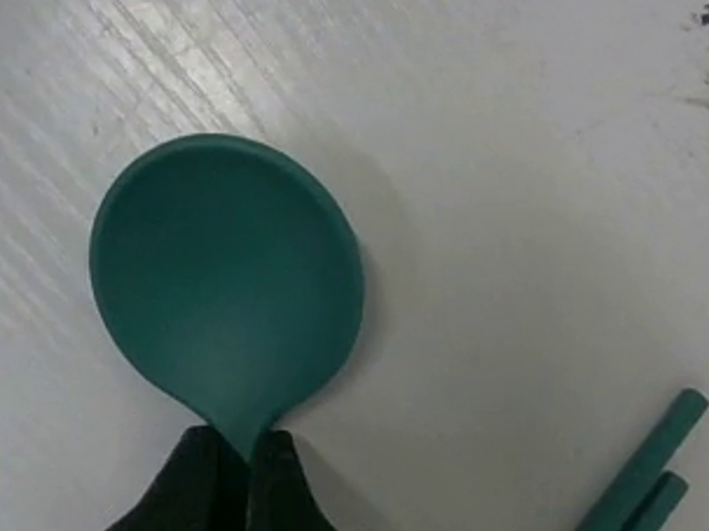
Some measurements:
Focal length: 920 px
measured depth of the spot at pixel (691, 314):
15.2 cm
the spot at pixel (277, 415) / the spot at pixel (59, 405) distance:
3.6 cm
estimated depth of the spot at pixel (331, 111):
14.5 cm
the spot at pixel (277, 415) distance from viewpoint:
14.2 cm
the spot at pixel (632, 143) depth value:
14.9 cm
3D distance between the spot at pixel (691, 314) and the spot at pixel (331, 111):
6.6 cm
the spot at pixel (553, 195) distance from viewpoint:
14.9 cm
